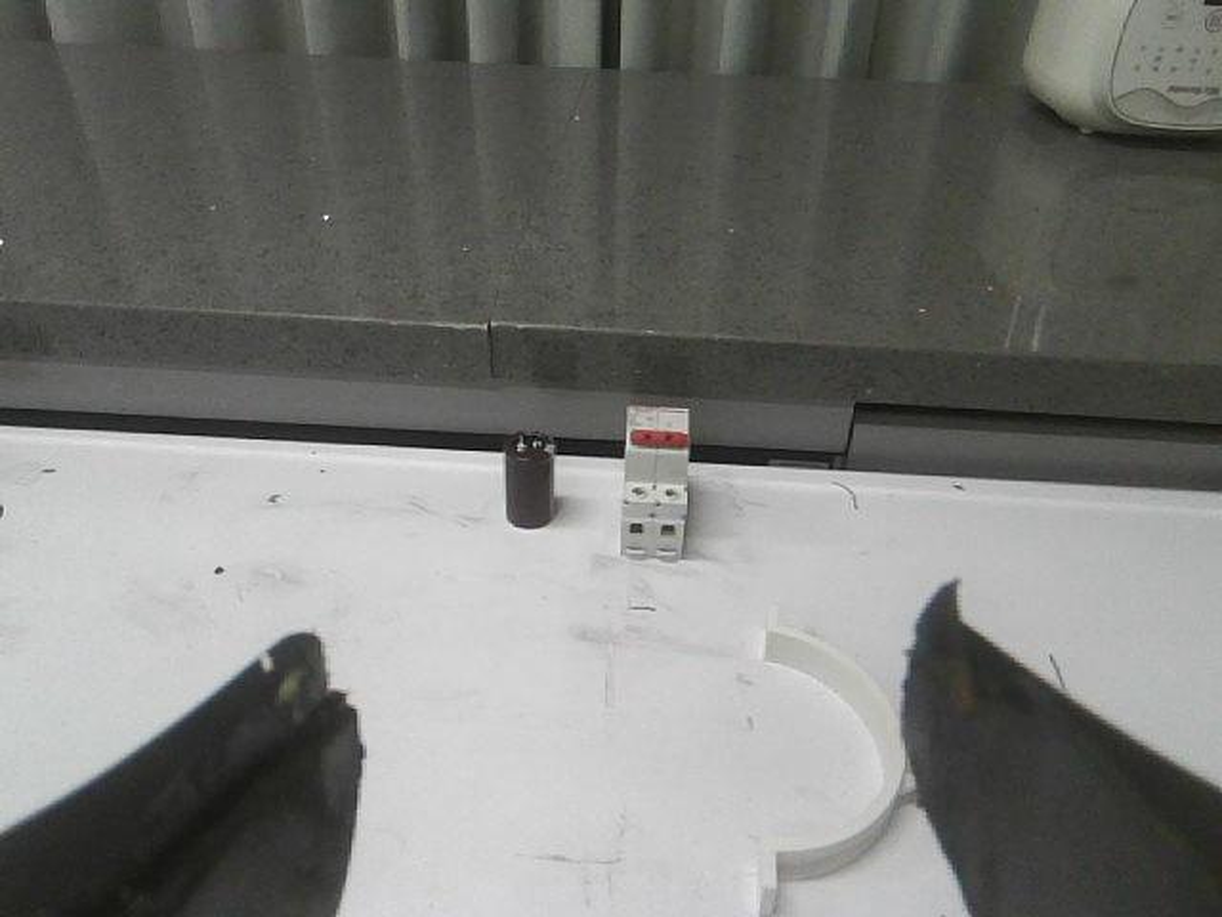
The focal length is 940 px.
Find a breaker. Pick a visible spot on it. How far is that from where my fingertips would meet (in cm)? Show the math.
Where the fingertips would meet: at (629, 694), depth: about 11.7 cm
Breaker: at (652, 520), depth: about 51.9 cm
Ahead = object depth - fingertip depth = 51.9 - 11.7 = 40.2 cm
Right of the fingertips: about 2.3 cm
Down from the fingertips: about 1.4 cm
Straight-line distance = sqrt(ahead^2 + right^2 + down^2) = sqrt(40.2^2 + 2.3^2 + 1.4^2) = 40.3 cm
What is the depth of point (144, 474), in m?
0.589
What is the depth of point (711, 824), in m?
0.402
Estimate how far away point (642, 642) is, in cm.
48.5
